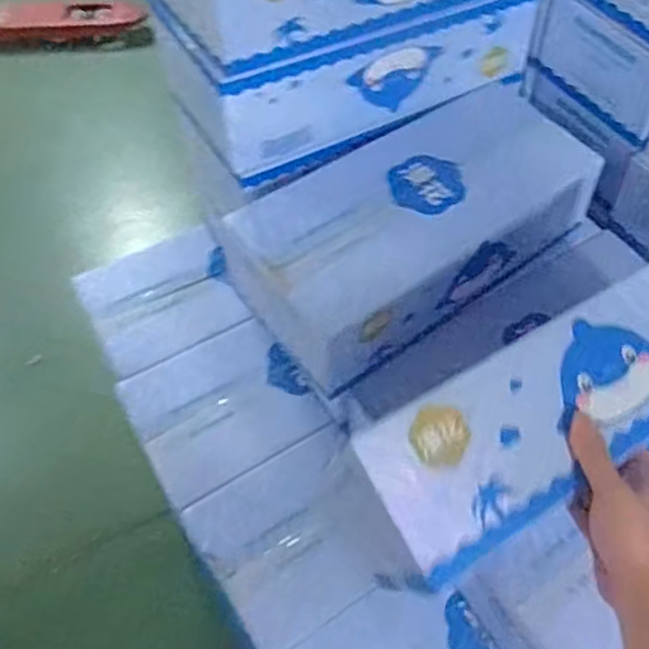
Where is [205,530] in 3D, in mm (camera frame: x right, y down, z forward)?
(-121, 216, 792)

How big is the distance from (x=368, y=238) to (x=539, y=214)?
0.666 feet

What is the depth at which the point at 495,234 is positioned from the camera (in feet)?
2.402

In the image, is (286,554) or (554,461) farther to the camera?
(286,554)

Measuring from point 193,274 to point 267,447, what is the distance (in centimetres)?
28.0

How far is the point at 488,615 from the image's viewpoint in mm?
720

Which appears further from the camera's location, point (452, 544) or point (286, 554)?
point (286, 554)

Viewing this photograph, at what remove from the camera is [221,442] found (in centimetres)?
84.8

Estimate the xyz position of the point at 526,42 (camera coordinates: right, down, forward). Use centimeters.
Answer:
(25.0, -35.0, 83.2)

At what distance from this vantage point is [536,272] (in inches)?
32.36

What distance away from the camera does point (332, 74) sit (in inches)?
29.03

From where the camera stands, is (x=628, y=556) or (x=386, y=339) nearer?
(x=628, y=556)

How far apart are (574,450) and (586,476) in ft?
0.067

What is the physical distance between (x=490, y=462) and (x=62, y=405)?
1.535 metres

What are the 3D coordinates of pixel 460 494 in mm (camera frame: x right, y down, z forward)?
(95, 117, 484)

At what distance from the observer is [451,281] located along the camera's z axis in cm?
73.2

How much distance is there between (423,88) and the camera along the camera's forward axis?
81.4cm

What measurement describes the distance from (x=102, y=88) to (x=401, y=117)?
180.6 cm

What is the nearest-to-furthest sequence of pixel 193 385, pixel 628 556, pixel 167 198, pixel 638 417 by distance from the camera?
pixel 628 556, pixel 638 417, pixel 193 385, pixel 167 198

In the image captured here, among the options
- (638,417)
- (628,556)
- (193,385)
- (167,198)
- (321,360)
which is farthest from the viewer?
(167,198)

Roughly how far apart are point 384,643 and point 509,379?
1.150 ft

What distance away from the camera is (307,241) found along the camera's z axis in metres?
0.709

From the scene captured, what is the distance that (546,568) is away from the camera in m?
0.636
